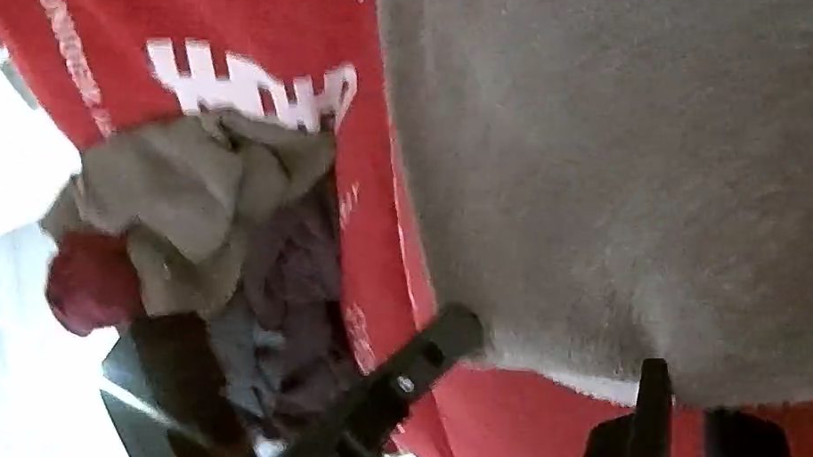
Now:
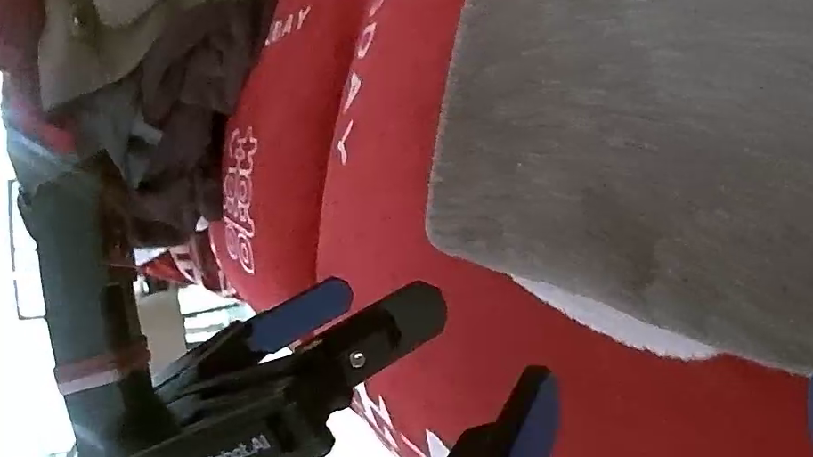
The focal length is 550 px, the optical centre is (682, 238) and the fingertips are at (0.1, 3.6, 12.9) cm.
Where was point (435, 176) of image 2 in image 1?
[434, 291]
